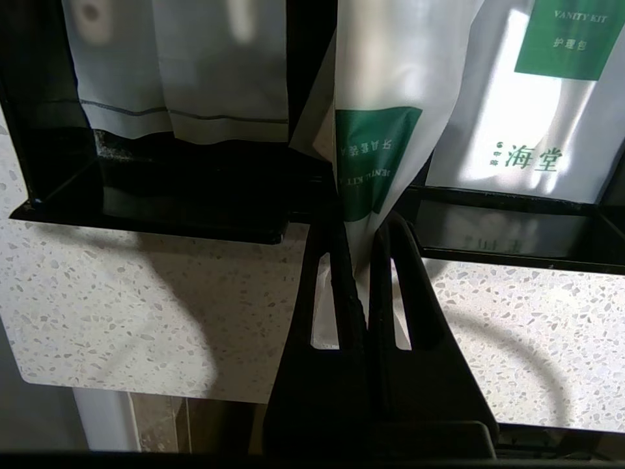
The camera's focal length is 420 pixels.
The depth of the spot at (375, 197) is 124 mm.
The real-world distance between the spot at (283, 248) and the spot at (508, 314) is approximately 118 mm.
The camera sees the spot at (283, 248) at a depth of 196 mm.
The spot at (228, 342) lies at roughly 226 mm from the camera.
